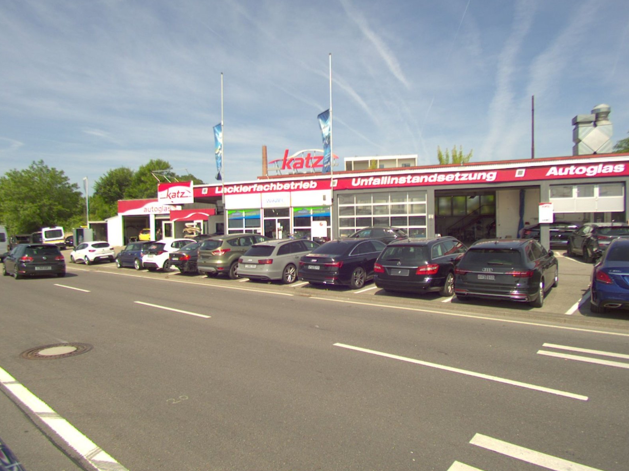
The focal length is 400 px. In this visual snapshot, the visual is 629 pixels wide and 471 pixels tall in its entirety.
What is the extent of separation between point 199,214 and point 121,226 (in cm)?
1109

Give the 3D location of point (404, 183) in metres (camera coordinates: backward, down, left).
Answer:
(-23.26, -2.94, -5.20)

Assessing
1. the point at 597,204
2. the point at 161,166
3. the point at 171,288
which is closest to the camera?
the point at 171,288

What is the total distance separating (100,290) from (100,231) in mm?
37415

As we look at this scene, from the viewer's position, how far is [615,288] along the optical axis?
7389 mm

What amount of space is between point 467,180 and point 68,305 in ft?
65.6

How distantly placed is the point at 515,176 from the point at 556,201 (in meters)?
2.39

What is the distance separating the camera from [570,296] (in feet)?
32.3

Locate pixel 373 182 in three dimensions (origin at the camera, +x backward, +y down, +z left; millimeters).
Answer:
(-23759, -3099, -3502)

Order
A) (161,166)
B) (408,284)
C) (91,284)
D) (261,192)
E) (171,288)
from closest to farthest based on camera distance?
1. (408,284)
2. (171,288)
3. (91,284)
4. (261,192)
5. (161,166)

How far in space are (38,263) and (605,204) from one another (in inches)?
1028

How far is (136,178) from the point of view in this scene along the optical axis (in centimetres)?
5200

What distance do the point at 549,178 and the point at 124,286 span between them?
20.8 metres

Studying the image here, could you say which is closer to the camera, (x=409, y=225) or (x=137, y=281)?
(x=137, y=281)

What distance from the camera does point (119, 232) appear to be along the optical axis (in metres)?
41.4

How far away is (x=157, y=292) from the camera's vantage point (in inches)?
446

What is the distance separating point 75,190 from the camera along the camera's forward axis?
194ft

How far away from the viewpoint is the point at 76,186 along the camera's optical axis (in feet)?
195

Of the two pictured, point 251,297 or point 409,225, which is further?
point 409,225

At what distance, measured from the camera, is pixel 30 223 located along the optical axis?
189 ft

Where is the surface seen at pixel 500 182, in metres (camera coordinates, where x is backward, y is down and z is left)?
(-21.90, -2.78, -10.00)

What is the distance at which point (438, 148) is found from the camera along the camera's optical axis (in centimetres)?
4181

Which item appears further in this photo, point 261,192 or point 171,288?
point 261,192
